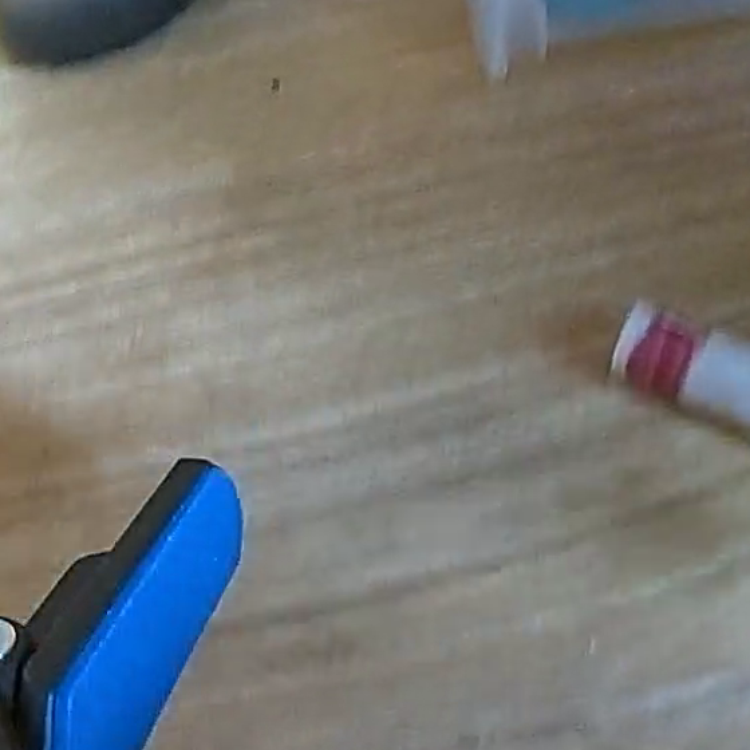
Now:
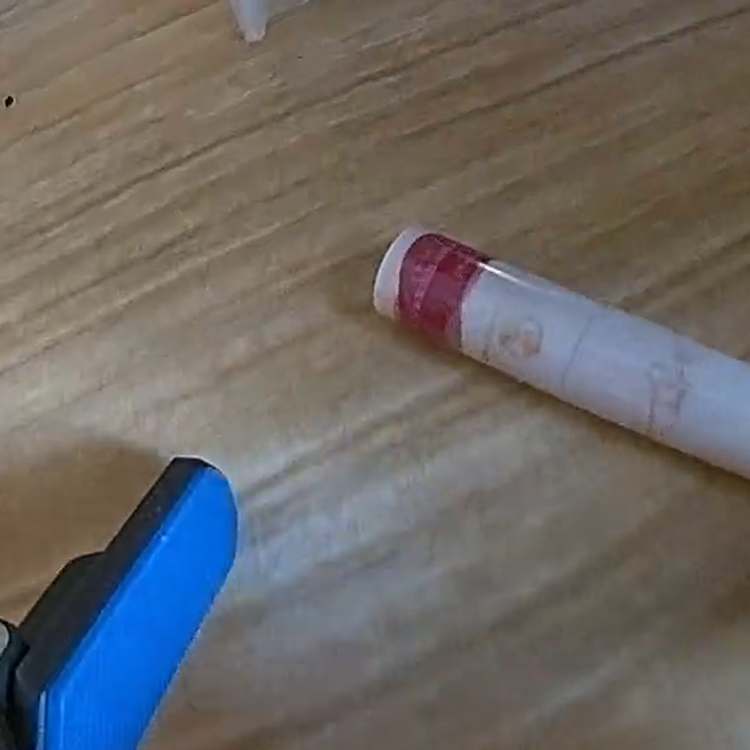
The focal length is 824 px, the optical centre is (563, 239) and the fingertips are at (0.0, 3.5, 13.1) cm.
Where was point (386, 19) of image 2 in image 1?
[601, 80]
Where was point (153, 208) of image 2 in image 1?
[407, 185]
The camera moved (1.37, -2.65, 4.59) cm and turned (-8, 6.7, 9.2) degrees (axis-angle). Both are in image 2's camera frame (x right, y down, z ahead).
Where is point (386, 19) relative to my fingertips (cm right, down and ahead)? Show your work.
In image 1: (601, 80)
Lens distortion: too large to triangulate
Estimated depth ~ 17.1 cm
Right of the camera ~ -3.8 cm
Down from the camera ~ -4.8 cm
Offset = (right, down, depth) - fingertips = (-3.8, -4.8, 17.1) - (0.0, 3.5, 13.1) = (-3.8, -8.3, 4.0) cm
Between the fingers? no
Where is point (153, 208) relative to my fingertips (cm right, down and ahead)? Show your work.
In image 1: (407, 185)
Lens distortion: too large to triangulate
Estimated depth ~ 14.4 cm
Right of the camera ~ -7.9 cm
Down from the camera ~ -0.6 cm
Offset = (right, down, depth) - fingertips = (-7.9, -0.6, 14.4) - (0.0, 3.5, 13.1) = (-7.9, -4.1, 1.3) cm
Between the fingers? no
